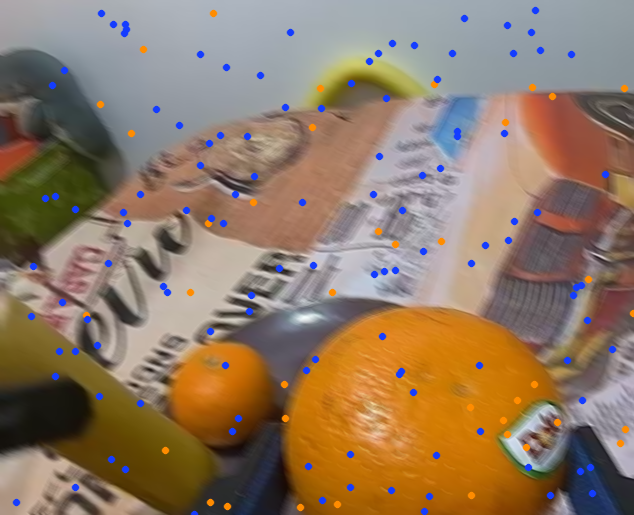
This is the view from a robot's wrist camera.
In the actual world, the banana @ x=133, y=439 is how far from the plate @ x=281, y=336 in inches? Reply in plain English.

Best guess: 7.2 in.

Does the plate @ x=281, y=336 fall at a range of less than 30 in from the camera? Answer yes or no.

Yes

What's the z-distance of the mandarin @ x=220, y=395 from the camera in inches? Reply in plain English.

I'd estimate 10.2 in.

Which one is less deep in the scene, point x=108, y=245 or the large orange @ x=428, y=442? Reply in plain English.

The large orange @ x=428, y=442, I think.

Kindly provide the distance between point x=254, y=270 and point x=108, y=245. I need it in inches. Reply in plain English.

My estimate is 8.2 in.

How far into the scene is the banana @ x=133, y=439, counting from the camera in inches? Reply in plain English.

Maybe 6.1 in.

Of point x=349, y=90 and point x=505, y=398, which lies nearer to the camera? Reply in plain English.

Point x=505, y=398 is closer.

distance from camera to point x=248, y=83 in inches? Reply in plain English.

Point x=248, y=83 sits about 53.4 in away.

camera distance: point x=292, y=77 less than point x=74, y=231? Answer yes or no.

No

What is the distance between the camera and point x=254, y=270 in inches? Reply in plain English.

About 17.3 in.

